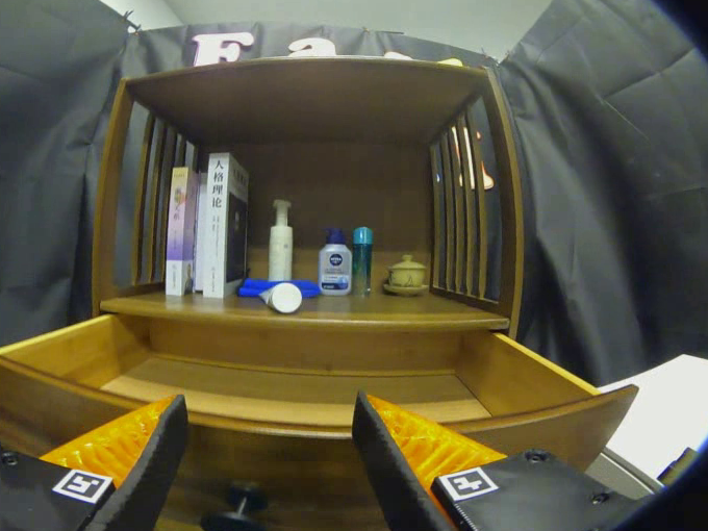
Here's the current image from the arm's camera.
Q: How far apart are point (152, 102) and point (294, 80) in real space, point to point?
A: Best guess: 24.3 cm.
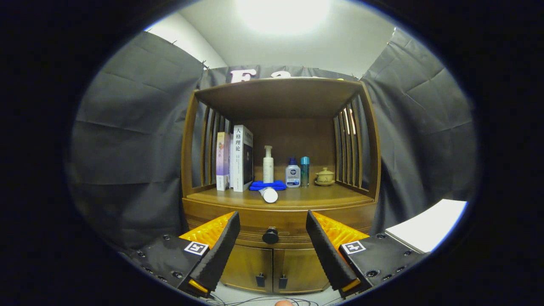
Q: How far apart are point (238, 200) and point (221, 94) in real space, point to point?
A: Best guess: 39.3 cm.
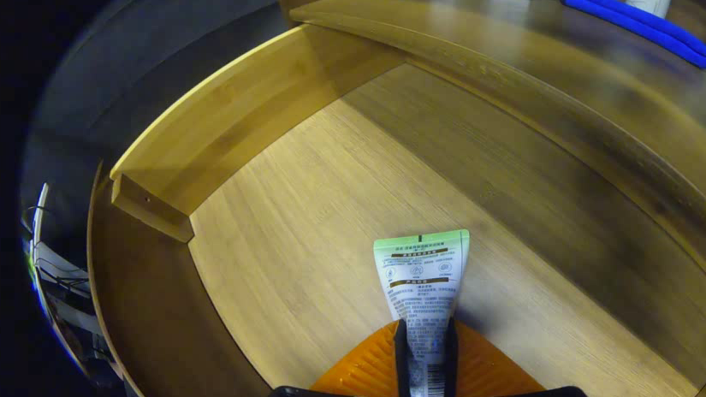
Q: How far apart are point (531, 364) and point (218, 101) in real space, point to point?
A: Best guess: 29.9 cm.
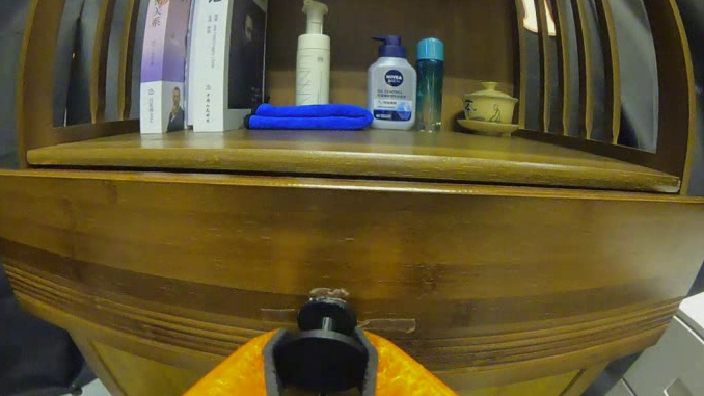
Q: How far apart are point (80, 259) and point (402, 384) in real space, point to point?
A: Best guess: 20.7 cm.
